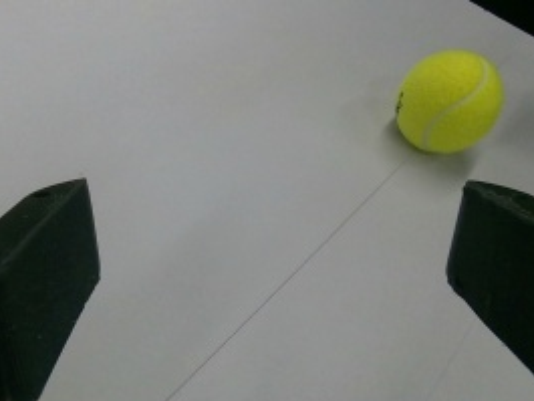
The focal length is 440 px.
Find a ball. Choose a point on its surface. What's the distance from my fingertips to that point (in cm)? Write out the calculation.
Where the fingertips would meet: pixel (265, 223), depth ≈ 10.8 cm
Ball: pixel (450, 99), depth ≈ 26.9 cm
Ahead = object depth − fingertip depth = 26.9 − 10.8 = 16.1 cm
Right of the fingertips ≈ 12.2 cm
Down from the fingertips ≈ -8.4 cm
Total distance = √(ahead² + right² + down²) = √(16.1² + 12.2² + (-8.4)²) = 21.9 cm
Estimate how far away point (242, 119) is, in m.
0.30
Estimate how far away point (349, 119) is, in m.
0.32
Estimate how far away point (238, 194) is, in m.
0.26
